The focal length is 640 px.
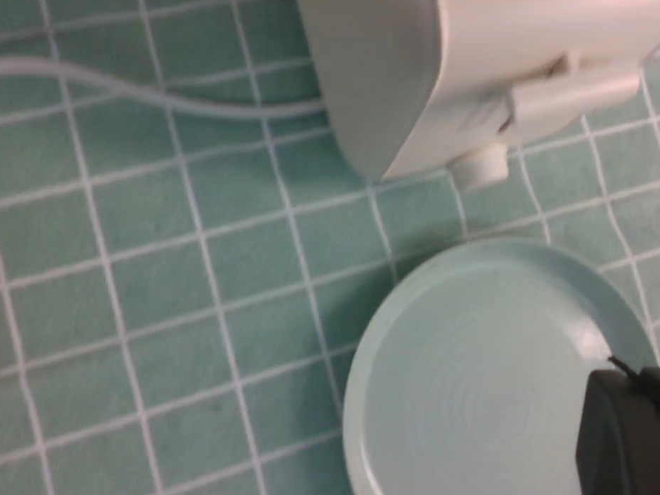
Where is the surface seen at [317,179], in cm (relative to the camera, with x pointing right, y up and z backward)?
(-0.7, 3.7, -35.6)

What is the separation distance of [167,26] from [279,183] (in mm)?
101

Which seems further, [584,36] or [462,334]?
[462,334]

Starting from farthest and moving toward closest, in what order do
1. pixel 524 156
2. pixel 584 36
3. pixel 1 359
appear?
pixel 524 156 → pixel 1 359 → pixel 584 36

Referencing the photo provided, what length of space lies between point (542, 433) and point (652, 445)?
29.6cm

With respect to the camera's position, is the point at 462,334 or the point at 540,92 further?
the point at 462,334

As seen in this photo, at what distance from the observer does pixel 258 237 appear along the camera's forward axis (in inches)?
13.61

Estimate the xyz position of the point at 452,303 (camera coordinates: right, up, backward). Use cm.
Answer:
(7.0, -3.2, -36.3)

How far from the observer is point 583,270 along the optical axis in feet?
1.24

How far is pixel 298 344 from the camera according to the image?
13.43 inches

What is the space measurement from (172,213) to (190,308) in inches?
1.98

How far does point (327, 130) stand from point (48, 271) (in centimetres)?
16.0

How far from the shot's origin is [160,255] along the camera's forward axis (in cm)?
33.7

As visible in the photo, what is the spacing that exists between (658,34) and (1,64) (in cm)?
29.8

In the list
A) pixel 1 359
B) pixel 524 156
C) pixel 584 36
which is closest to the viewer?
pixel 584 36

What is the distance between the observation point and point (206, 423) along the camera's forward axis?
1.082 ft

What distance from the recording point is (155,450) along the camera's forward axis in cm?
32.5

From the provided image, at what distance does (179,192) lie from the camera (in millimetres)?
343

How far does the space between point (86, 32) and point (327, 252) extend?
16.8cm

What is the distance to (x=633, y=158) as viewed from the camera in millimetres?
401

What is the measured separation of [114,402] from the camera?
325 millimetres

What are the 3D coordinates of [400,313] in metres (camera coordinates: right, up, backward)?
(0.040, -0.037, -0.356)
